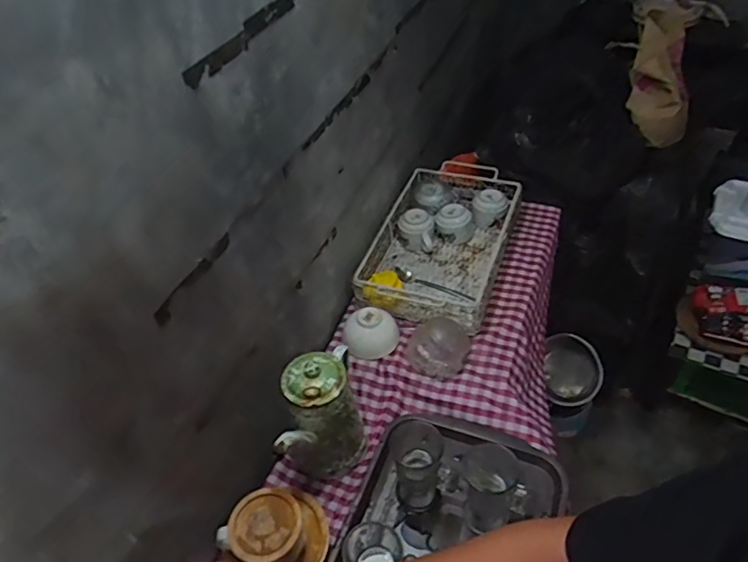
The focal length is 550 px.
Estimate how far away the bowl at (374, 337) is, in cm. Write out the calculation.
Edge pixels: (342, 334), (399, 334)
Physical size: about 10.9 cm
Size in the image = 399 - 342 = 57 px
Depth = focal length * physical size / size in the image = 550 * 10.9 / 57 = 105.2 cm
